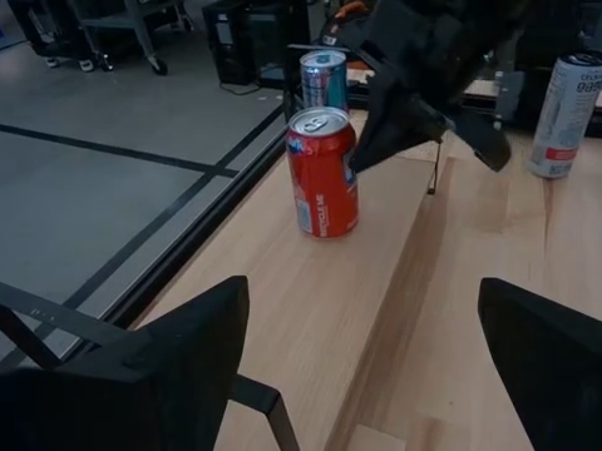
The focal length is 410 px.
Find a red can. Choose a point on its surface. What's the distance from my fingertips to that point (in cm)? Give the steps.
Where the fingertips would meet: at (375, 300), depth: about 11.0 cm
Red can: at (322, 138), depth: about 35.8 cm
Forward = object depth - fingertip depth = 35.8 - 11.0 = 24.8 cm
Right of the fingertips: about -2.3 cm
Down from the fingertips: about -9.9 cm
Total distance = sqrt(forward^2 + right^2 + down^2) = sqrt(24.8^2 + (-2.3)^2 + (-9.9)^2) = 26.8 cm
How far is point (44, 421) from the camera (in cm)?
3.8
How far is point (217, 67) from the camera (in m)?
3.374
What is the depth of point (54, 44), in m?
3.812
